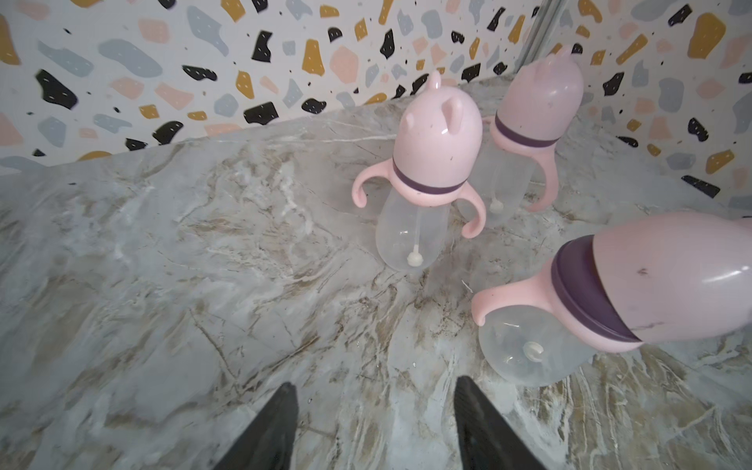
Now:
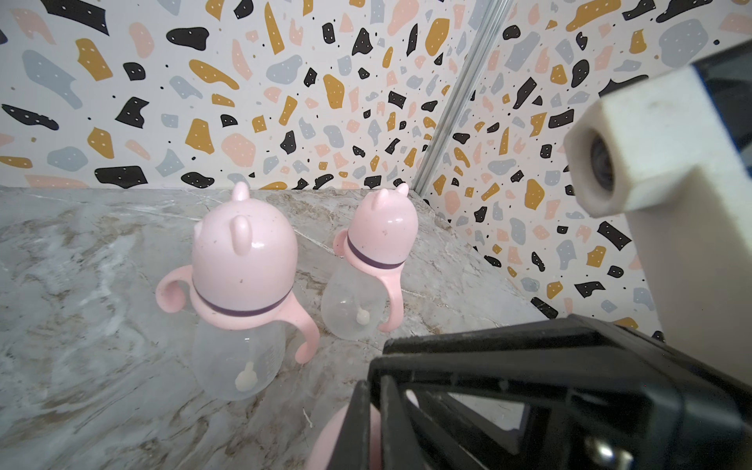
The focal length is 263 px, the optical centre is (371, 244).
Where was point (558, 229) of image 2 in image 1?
[742, 78]
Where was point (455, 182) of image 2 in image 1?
[577, 49]
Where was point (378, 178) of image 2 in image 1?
[477, 66]
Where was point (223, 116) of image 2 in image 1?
[330, 30]
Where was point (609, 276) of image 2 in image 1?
out of view
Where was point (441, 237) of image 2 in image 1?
hidden
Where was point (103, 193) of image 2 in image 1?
[256, 130]
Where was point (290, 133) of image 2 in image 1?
[389, 32]
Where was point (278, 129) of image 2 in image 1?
[377, 31]
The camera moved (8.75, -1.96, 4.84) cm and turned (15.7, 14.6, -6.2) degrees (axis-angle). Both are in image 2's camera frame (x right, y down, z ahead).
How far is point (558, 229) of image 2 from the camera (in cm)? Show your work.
Match in image 1: (742, 78)
Lens distortion: small, but non-square pixels can throw off triangulation
Estimated depth ≈ 55.7 cm
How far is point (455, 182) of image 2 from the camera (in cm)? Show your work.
Match in image 1: (577, 49)
Lens distortion: small, but non-square pixels can throw off triangulation
Estimated depth ≈ 72.6 cm
